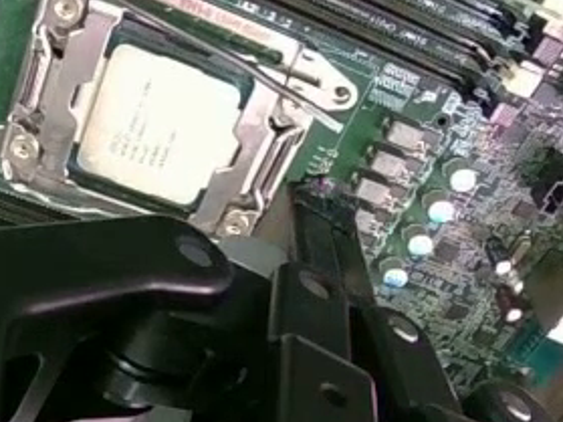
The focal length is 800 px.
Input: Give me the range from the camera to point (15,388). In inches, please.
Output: 3.7 in.
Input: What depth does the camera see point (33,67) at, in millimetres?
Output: 229 mm.
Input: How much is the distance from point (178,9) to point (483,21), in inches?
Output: 3.3 in.
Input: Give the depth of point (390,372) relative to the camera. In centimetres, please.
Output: 11.2 cm.
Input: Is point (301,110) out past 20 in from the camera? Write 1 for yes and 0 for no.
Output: 0
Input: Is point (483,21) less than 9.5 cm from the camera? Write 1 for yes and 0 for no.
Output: 0
